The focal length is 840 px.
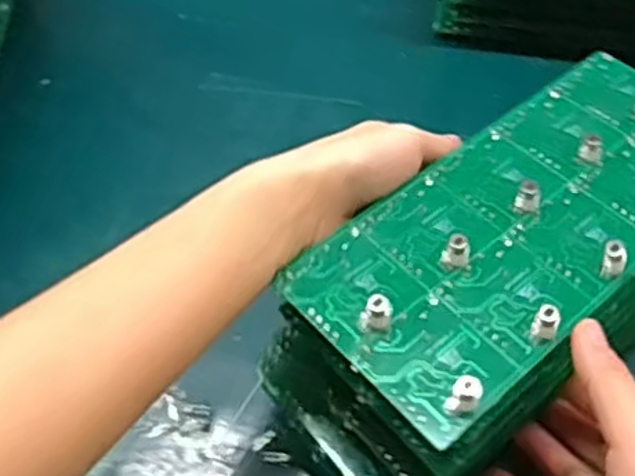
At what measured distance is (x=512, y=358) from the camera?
0.326 metres

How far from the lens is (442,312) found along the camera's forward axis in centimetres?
34.5

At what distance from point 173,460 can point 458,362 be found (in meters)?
0.167

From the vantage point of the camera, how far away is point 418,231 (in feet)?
1.226

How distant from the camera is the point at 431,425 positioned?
31.3 cm

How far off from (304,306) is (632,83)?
217 mm

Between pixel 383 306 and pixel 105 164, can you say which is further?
pixel 105 164

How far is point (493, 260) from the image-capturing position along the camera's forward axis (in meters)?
0.358

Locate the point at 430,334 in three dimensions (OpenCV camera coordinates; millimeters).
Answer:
(46, 39, 339)

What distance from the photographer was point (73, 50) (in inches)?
24.51

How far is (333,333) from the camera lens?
346 mm

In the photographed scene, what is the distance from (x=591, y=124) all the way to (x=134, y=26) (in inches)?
14.62

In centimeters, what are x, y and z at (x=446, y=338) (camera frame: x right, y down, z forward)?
(5.3, 4.0, 33.6)

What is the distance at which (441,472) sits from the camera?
0.335 m

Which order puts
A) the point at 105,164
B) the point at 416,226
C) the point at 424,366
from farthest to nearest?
the point at 105,164 → the point at 416,226 → the point at 424,366

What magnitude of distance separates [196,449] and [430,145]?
0.186 m

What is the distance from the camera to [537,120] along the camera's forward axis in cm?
41.4

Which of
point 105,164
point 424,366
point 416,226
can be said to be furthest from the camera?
point 105,164

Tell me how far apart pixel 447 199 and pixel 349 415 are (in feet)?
0.349

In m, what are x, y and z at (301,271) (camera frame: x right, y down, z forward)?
(-0.005, 0.014, 0.369)

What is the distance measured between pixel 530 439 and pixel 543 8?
318 mm
